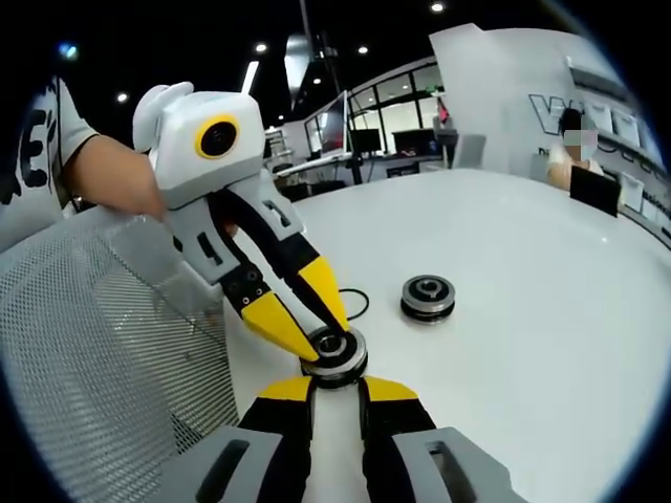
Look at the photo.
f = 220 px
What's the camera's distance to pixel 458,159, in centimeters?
Approximately 132.8 centimeters.
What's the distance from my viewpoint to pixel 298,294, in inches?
Maybe 5.6 inches.
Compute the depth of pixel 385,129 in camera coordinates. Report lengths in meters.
I'd say 3.178 meters.
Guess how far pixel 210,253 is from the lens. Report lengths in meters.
It's about 0.116 meters away.
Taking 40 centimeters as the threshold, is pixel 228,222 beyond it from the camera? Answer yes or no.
No
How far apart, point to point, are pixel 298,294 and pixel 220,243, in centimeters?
Somewhere around 5.9 centimeters.
